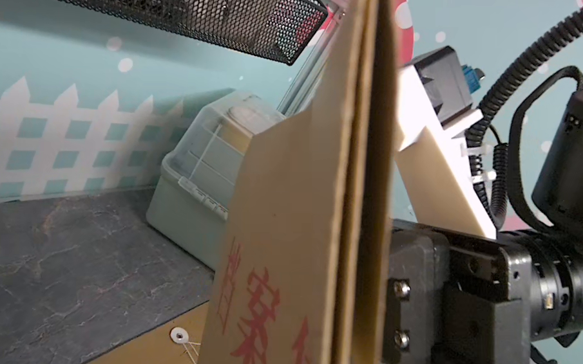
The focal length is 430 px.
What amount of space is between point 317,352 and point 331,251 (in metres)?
0.016

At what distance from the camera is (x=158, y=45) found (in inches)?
24.85

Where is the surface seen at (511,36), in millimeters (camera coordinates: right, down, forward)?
(373, -231, 705)

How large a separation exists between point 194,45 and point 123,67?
0.380 feet

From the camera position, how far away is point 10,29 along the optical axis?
0.485m

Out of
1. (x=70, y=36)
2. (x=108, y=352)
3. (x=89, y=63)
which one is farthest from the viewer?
(x=89, y=63)

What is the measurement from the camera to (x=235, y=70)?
0.778 meters

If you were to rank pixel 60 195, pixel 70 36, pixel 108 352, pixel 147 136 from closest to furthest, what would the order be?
pixel 108 352 < pixel 70 36 < pixel 60 195 < pixel 147 136

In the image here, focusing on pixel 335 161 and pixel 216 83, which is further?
pixel 216 83

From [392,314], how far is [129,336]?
0.436 metres

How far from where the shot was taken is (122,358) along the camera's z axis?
0.502 meters

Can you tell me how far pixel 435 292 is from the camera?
189mm

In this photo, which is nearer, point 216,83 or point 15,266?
point 15,266

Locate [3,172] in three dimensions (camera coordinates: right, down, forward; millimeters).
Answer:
(-376, -12, 593)

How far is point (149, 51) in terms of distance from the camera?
2.056 ft

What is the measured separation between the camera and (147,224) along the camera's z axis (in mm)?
700

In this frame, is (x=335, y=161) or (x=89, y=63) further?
(x=89, y=63)

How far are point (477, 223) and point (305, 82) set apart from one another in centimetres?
75.4

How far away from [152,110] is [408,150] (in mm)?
575

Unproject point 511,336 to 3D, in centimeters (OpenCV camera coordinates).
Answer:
(8.9, 5.8, 16.9)

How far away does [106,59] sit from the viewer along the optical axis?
23.18 inches

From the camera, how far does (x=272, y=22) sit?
0.485 meters

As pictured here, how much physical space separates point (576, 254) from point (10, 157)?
2.074 feet
